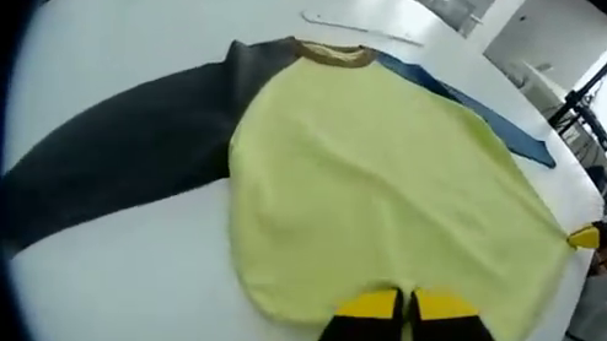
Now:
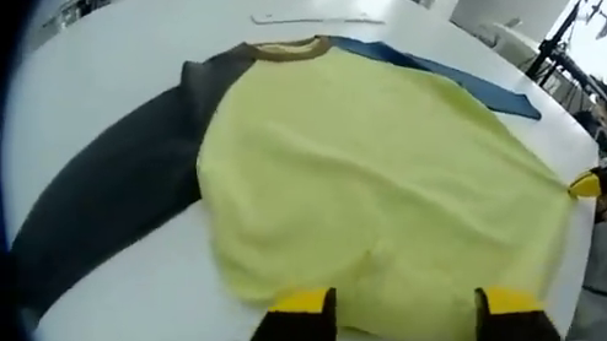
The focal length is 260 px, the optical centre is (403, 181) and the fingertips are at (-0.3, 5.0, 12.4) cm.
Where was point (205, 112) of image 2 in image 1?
[246, 94]
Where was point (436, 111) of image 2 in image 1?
[460, 142]
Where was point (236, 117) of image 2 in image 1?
[275, 106]
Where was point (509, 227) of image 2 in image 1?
[508, 265]
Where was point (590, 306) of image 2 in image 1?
out of view
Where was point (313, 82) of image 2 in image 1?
[352, 91]
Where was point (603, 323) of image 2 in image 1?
out of view
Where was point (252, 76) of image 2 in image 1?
[295, 71]
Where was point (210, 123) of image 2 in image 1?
[249, 106]
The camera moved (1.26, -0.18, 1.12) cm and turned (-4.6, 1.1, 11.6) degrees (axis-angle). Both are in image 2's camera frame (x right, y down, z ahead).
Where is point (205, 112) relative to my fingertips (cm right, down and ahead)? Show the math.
In image 1: (246, 94)
Lens distortion: too large to triangulate
Depth: about 16.9 cm
Right of the camera: about -17.0 cm
Down from the camera: about -5.9 cm
Offset = (right, down, depth) - fingertips = (-17.0, -5.9, 16.9) - (-0.3, 5.0, 12.4) = (-16.7, -10.9, 4.5) cm
Between the fingers? no
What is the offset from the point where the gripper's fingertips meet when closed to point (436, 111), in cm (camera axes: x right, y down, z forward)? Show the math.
In image 1: (460, 142)
Lens distortion: small
With the camera's turn undone = (460, 142) rotated by (4.6, -1.1, -11.6) degrees = (445, 110)
Disparity in x = 445 - 436 = 9 px, too small to triangulate
Depth: about 31.1 cm
Right of the camera: about 4.2 cm
Down from the camera: about -8.7 cm
Offset = (right, down, depth) - fingertips = (4.2, -8.7, 31.1) - (-0.3, 5.0, 12.4) = (4.5, -13.7, 18.7) cm
Between the fingers? no
